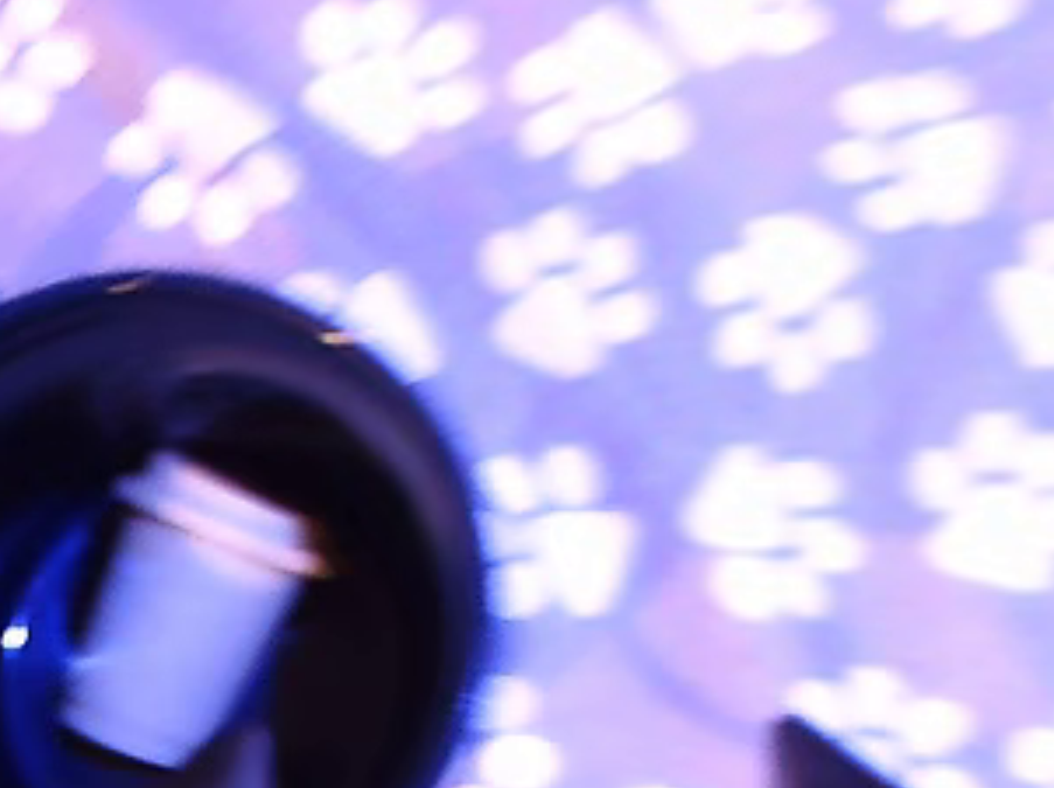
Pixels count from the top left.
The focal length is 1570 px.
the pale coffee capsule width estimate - 25 millimeters.
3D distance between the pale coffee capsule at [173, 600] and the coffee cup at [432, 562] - 44 millimeters.
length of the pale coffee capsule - 39 millimeters.
